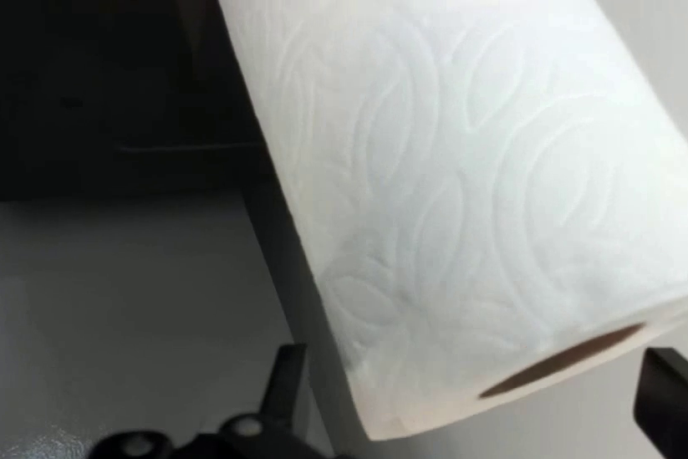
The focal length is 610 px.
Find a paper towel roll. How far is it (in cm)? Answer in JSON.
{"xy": [522, 231], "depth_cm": 12.1}
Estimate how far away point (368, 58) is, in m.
0.14
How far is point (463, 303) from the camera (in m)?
0.12
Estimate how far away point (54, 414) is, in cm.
46.9
